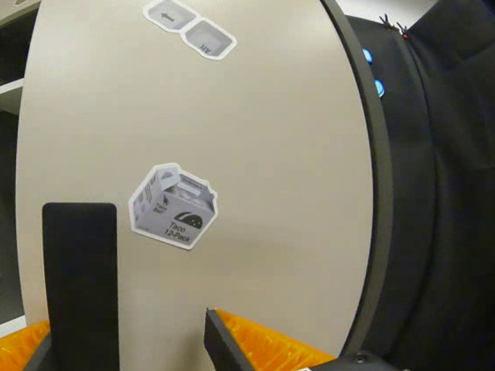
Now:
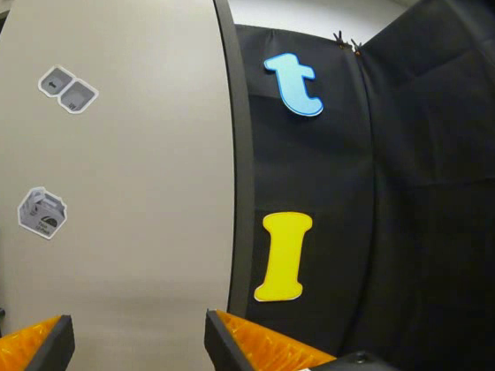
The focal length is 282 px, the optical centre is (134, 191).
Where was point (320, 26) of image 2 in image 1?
[365, 10]
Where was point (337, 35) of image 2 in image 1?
[383, 18]
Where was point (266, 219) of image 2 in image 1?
hidden
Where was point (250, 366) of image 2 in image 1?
on the gripper
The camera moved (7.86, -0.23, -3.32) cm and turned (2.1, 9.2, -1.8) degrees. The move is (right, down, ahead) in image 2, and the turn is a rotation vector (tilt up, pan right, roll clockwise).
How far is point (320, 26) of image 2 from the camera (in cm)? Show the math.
In image 1: (365, 10)
Lens distortion: too large to triangulate
Depth ≈ 76.1 cm
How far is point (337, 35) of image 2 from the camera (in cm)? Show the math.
In image 1: (383, 18)
Lens distortion: too large to triangulate
Depth ≈ 73.9 cm
